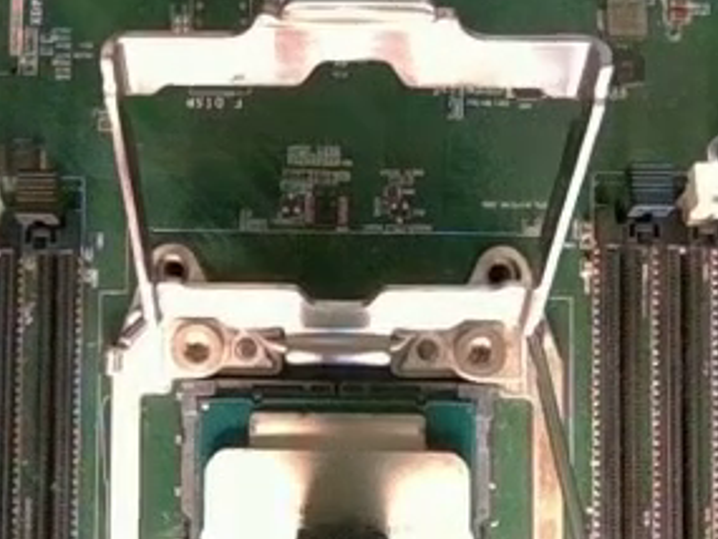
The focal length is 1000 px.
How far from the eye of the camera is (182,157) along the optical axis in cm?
16.9

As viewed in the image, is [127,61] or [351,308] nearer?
[127,61]

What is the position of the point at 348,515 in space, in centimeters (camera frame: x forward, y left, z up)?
(16.5, 0.2, -3.9)

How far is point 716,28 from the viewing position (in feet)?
0.568

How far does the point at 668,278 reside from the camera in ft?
0.560

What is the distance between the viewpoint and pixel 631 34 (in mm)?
171

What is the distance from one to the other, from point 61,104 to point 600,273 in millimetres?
96

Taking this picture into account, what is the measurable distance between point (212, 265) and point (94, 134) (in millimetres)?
31

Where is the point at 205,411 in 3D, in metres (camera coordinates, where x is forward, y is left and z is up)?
(0.166, 0.025, -0.023)

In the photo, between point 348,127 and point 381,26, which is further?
point 348,127

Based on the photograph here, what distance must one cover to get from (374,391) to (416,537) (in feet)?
0.078

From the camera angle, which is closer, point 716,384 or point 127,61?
point 127,61

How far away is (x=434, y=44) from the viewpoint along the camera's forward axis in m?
0.116

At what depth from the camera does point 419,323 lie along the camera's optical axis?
6.47 inches

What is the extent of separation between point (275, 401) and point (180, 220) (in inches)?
1.35

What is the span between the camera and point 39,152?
16.7cm

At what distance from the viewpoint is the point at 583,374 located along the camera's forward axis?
0.173 metres
